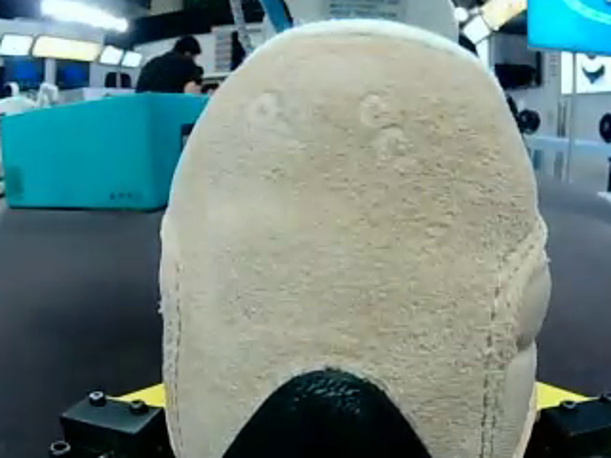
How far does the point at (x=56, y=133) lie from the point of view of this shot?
45.3 cm
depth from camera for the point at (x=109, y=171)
45.6 cm
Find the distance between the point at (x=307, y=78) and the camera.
5.8 cm
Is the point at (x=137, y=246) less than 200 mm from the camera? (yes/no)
No
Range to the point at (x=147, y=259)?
31.1 cm
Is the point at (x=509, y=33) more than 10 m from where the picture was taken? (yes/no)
No
